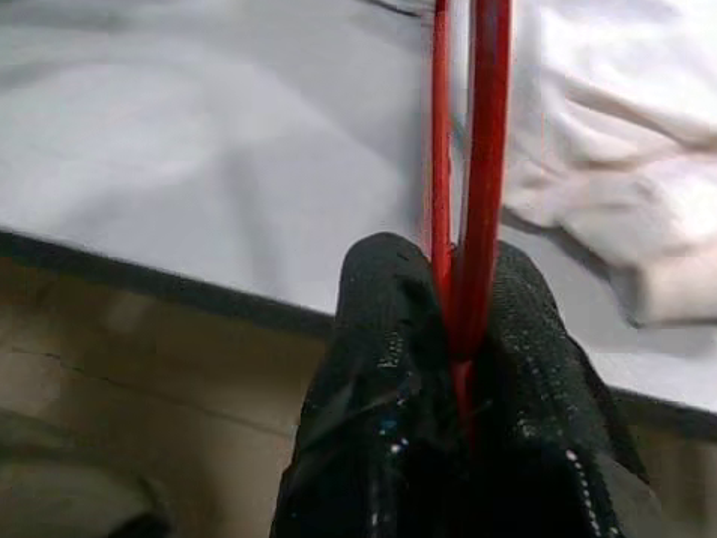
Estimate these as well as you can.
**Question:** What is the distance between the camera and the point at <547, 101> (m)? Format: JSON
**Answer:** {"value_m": 0.206}

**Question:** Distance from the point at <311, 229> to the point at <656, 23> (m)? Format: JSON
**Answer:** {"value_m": 0.146}

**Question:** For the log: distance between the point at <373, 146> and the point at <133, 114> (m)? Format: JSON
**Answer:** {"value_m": 0.102}

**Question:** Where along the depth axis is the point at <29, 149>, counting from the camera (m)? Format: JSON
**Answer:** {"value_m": 0.242}

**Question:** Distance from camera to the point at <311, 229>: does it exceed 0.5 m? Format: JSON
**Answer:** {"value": false}

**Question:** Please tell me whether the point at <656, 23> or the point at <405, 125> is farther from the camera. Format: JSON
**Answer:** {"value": "point at <405, 125>"}

